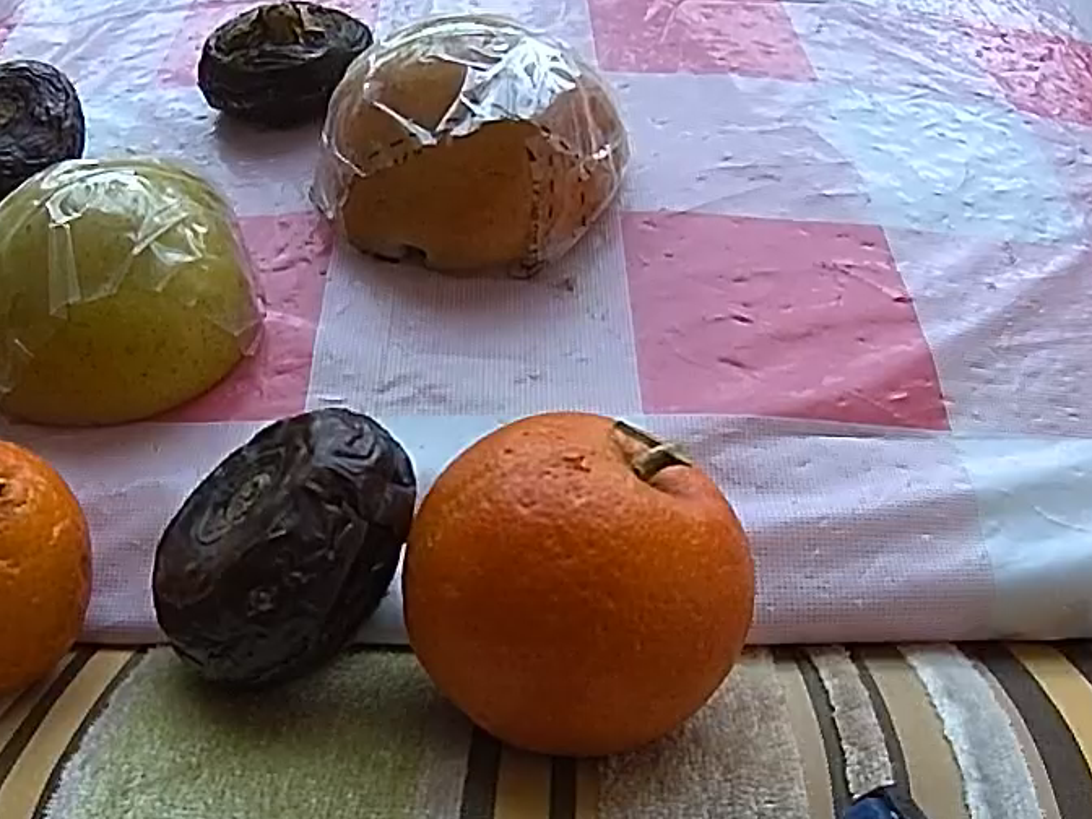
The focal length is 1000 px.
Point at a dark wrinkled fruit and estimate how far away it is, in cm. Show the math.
Location: (275, 558)
Endpoints: (183, 653), (395, 441)
Apparent span = √((395 − 183)² + (653 − 441)²) = 300 px
Physical span ≈ 3.9 cm
Depth = focal length × physical span ÷ apparent span = 1000 × 3.9 ÷ 300 = 13.0 cm
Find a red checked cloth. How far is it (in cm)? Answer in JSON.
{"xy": [1079, 30], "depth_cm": 24.3}
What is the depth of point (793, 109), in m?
0.21
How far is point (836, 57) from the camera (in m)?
0.23
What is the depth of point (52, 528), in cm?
13.1
